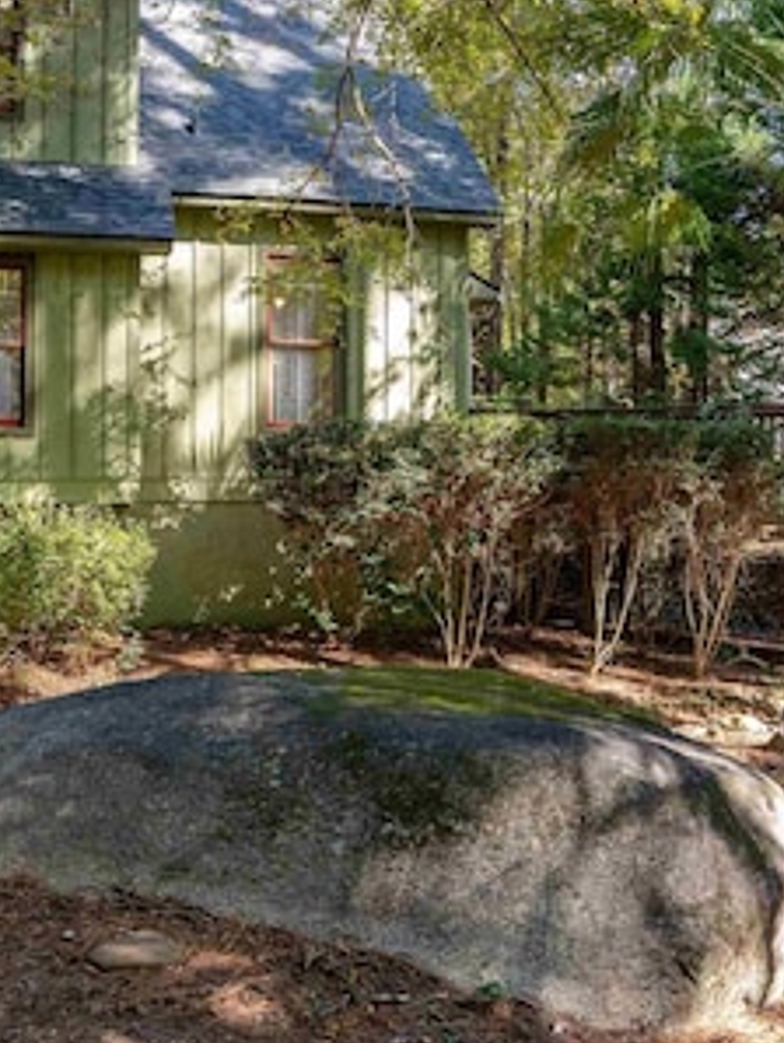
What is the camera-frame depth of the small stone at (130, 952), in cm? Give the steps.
Edges: (89, 952), (183, 948)
Physical size parallel to the image plane ~ 26.3 cm
Size in pixels = sqrt((183 - 89)**2 + (952 - 948)**2) = 94 px
Focal length ~ 1230 px
Distance = focal length * physical size / size in pixels = 1230 * 26.3 / 94 = 344.1 cm
